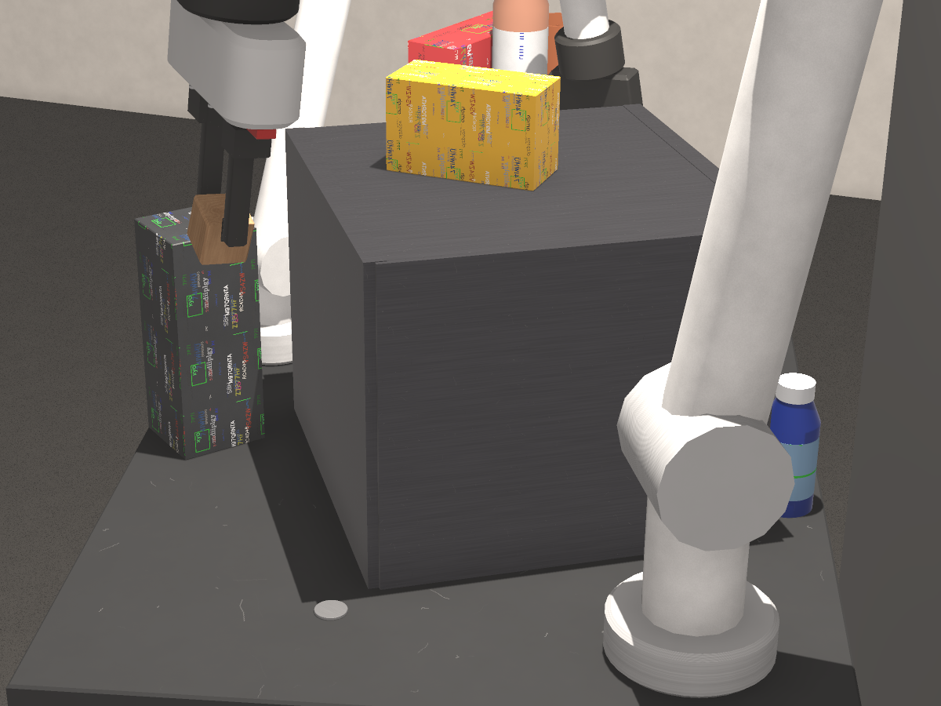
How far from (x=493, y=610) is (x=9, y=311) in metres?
2.947

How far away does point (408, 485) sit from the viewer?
1.305 m

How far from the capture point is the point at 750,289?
1121 millimetres

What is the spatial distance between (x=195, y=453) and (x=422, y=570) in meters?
0.277

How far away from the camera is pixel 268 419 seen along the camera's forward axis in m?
1.588

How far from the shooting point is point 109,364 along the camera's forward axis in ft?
12.479

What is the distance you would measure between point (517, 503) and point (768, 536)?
215 mm

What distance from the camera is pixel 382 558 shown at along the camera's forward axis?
1.324m

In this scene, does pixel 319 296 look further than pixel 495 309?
Yes

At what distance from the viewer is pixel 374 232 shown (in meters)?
1.283

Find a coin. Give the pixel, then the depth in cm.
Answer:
[331,609], 130.6 cm

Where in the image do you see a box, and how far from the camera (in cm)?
(198, 340), 148.2 cm

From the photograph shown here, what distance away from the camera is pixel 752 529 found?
3.854 ft

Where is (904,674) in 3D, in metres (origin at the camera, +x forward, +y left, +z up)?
(1.896, -0.454, -0.336)

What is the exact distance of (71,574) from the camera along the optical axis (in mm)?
1350

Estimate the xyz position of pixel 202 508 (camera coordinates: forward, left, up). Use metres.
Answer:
(1.442, 0.213, -0.124)

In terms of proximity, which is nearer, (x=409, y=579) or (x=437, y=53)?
(x=409, y=579)

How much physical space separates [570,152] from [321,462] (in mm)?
325

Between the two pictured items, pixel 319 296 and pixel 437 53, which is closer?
pixel 319 296
